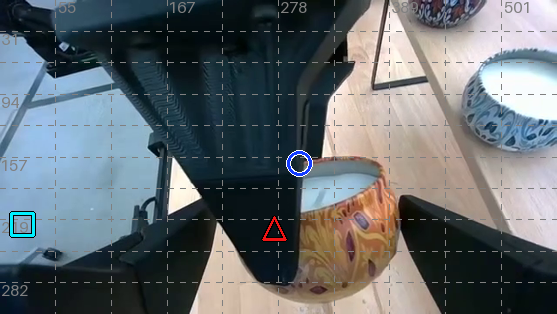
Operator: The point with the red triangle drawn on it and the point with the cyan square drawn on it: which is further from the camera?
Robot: The point with the cyan square drawn on it.
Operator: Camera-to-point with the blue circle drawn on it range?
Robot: ~6.9 centimeters.
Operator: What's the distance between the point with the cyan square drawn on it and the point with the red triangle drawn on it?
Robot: ~192.3 centimeters.
